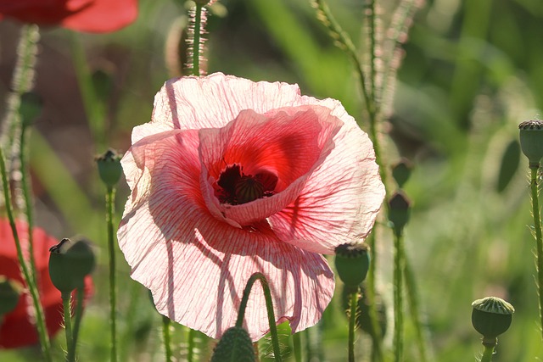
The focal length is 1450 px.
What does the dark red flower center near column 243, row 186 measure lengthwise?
Roughly 1.7 cm.
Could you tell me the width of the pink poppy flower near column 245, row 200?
Around 6.8 cm, I'd say.
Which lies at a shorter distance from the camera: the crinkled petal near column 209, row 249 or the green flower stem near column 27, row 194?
The crinkled petal, it seems.
